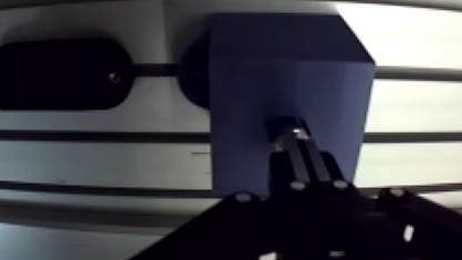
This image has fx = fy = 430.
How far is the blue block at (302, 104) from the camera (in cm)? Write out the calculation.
True size ≈ 7.3 cm
Endpoints: (210, 104), (367, 104)
Size in pixels = 367 − 210 = 157 px
Depth = focal length × true size ÷ size in pixels = 430 × 7.3 ÷ 157 = 20.0 cm
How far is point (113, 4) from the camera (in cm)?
23.8
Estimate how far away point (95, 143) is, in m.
0.290
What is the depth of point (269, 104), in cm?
19.1
